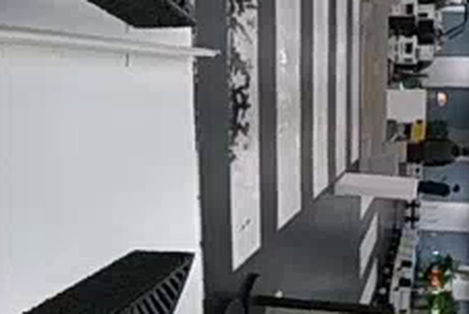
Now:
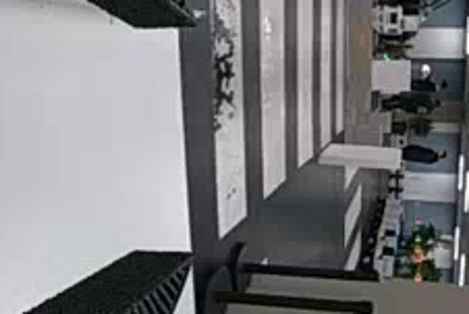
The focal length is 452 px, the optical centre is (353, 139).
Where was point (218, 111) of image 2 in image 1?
[234, 142]
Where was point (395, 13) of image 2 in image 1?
[410, 43]
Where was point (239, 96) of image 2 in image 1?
[255, 127]
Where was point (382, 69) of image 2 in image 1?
[397, 98]
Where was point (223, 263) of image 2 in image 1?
[236, 295]
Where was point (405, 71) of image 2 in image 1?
[421, 100]
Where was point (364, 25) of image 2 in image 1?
[379, 56]
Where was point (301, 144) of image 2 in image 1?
[317, 174]
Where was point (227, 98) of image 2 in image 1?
[242, 129]
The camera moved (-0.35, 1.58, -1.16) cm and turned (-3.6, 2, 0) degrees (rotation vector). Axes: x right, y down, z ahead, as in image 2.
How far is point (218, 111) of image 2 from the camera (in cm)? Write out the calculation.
Same point in image 1: (234, 142)
Lens distortion: small
Corrected for the turn = (234, 142) rotated by (3.6, -2, 0) degrees = (217, 113)
Disparity in y = 113 - 111 = 2 px, too small to triangulate
Depth ≈ 249.3 cm
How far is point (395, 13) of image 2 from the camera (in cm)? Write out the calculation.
Same point in image 1: (410, 43)
Lens distortion: small
Corrected for the turn = (410, 43) rotated by (3.6, -2, 0) degrees = (395, 13)
Disparity in x = 395 - 395 = 0 px, too small to triangulate
Depth ≈ 890.8 cm
